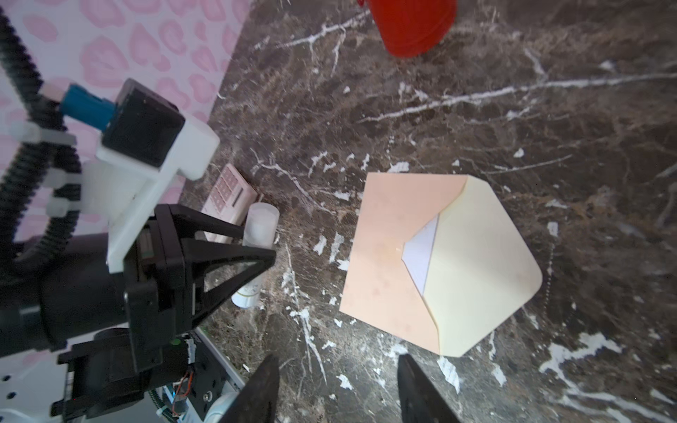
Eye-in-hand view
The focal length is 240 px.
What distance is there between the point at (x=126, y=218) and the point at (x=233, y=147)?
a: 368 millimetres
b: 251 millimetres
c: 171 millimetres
a
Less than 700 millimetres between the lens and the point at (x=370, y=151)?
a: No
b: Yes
b
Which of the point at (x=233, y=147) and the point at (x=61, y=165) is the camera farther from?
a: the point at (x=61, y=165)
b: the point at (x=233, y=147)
b
